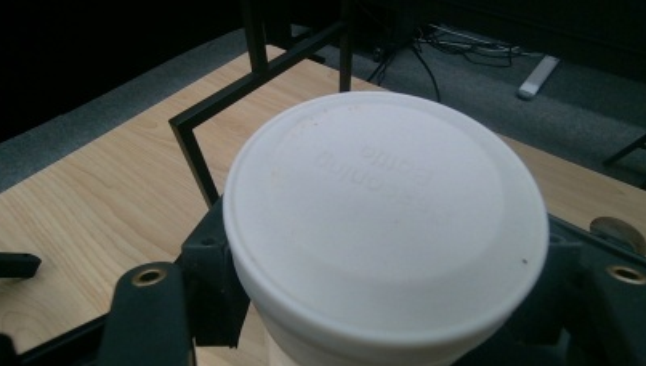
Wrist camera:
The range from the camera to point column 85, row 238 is 31.4 centimeters.
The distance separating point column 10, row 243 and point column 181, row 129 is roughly 22.6 centimeters.
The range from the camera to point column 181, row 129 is 21.9 centimeters.
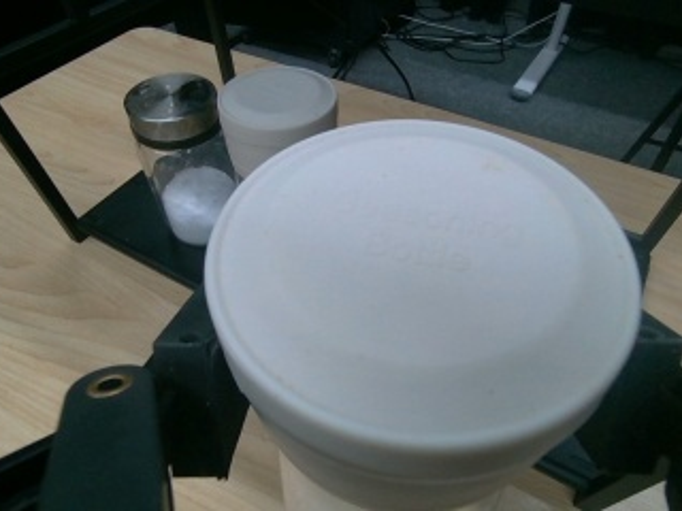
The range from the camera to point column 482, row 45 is 194.7 centimeters.
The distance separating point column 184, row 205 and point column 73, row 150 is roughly 19.1 centimeters.
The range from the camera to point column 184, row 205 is 29.5 centimeters.
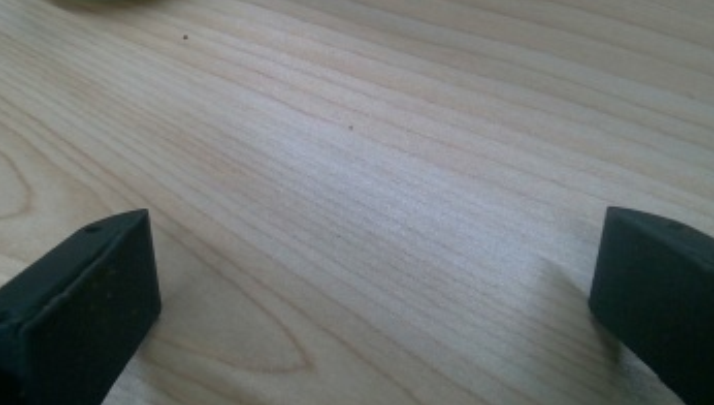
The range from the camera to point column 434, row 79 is 9.5 centimeters.
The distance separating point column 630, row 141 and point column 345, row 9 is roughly 6.6 centimeters.
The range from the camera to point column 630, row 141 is 9.0 centimeters.
